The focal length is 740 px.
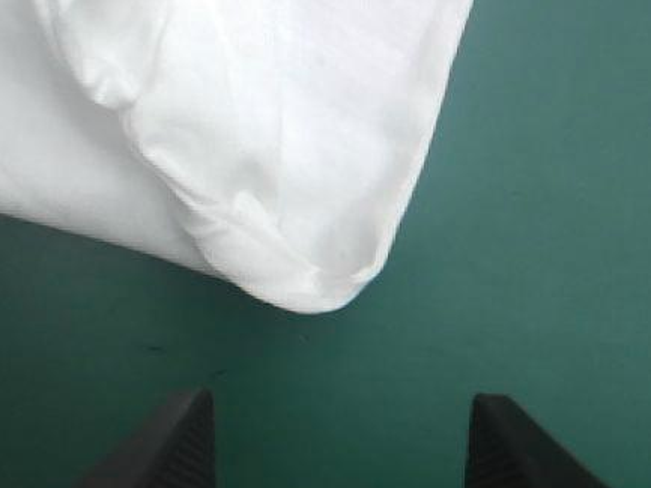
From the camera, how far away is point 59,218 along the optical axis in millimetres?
197

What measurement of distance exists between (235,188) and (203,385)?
6.4 cm

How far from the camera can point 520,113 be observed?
0.719 ft

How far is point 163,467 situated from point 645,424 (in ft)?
0.630

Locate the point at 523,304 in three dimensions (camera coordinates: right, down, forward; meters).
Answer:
(0.061, 0.018, 0.227)

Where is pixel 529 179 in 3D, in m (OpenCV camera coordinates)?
(0.061, -0.019, 0.222)

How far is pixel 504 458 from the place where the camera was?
3.91 inches

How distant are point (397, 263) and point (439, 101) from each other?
0.049m

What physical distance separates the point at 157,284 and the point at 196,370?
2.8cm

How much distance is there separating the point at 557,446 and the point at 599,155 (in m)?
0.145

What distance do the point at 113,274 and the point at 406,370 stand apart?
0.299ft

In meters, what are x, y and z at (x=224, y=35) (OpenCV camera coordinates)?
(-0.025, -0.052, 0.185)

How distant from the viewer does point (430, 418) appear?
22.9 cm

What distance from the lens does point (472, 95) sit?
21.7 cm

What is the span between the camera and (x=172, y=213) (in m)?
0.196

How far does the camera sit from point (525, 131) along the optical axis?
0.722ft

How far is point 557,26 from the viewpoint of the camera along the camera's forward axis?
0.712ft

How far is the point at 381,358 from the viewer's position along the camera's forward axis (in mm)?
225
